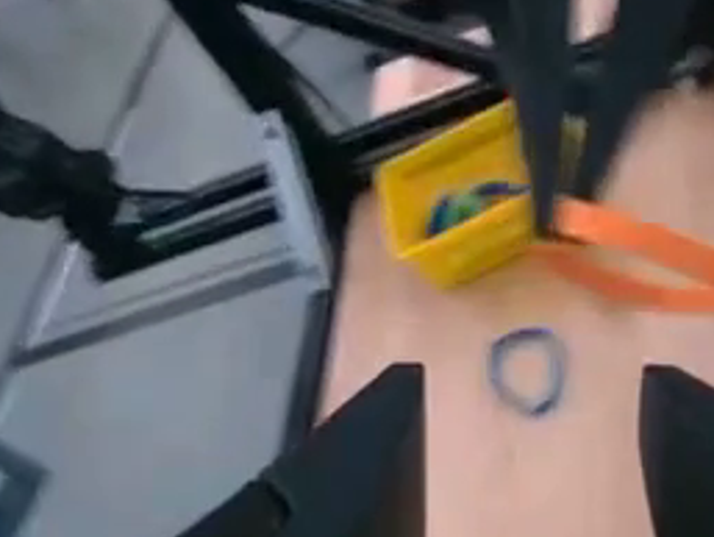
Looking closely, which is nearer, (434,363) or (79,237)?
(434,363)

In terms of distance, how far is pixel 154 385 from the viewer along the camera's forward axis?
7.184 ft

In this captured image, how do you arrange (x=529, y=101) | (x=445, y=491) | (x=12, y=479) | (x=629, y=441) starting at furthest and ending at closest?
1. (x=12, y=479)
2. (x=445, y=491)
3. (x=629, y=441)
4. (x=529, y=101)

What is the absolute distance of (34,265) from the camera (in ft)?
9.620

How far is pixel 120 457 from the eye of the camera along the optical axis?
206.8cm

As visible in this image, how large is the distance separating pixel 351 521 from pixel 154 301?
7.965 ft

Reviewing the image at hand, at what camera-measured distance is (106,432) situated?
2162 millimetres

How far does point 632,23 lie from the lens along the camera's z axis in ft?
0.591

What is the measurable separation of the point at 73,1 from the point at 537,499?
14.724ft

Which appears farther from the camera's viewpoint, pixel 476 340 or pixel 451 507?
pixel 476 340

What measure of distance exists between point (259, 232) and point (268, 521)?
2.563ft

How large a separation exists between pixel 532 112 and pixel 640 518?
34.9 cm

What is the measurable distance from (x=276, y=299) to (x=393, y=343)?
1.533m

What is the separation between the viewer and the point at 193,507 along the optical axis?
6.056 ft

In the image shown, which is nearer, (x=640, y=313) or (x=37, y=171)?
(x=640, y=313)

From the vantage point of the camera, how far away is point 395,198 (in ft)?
2.231

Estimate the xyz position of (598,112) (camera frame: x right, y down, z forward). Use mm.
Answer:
(50, -32, 183)

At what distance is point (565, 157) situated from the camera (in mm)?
179

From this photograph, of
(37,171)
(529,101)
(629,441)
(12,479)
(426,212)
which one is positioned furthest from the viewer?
(12,479)

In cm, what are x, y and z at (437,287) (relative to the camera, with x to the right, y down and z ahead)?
(6.1, 1.4, 66.0)

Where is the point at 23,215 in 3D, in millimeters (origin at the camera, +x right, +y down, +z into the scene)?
(-294, -48, 843)

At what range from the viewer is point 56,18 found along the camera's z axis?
445.5 cm

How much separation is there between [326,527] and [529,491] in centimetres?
46.4
